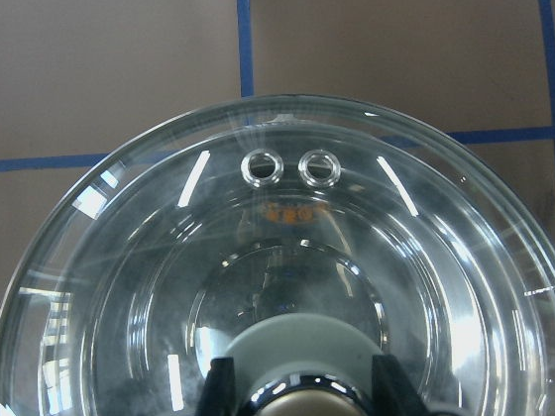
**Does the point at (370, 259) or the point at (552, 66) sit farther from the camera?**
The point at (552, 66).

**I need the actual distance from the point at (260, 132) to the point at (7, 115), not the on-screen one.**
26.7 centimetres.

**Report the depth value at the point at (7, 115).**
36.8 centimetres.

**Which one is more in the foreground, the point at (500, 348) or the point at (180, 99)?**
The point at (500, 348).

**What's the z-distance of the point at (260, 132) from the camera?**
21.0 centimetres.

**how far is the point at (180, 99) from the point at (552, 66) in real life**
29.3 centimetres.

